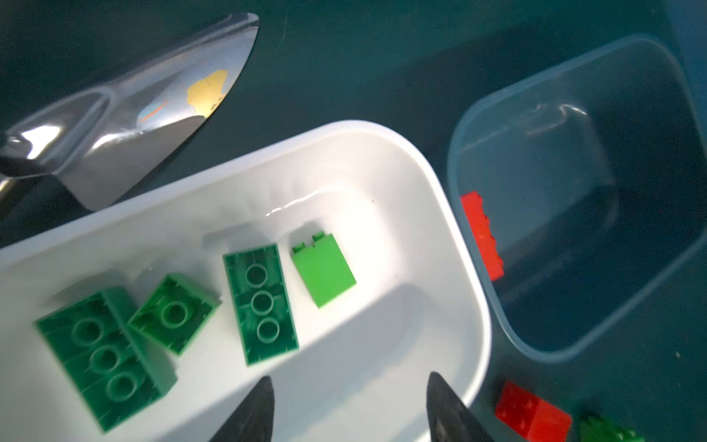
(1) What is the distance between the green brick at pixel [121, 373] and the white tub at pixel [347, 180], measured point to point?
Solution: My estimate is 16.6 cm.
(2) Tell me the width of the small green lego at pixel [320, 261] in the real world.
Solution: About 3.0 cm, judging by the image.
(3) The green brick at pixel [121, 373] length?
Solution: Probably 6.2 cm.
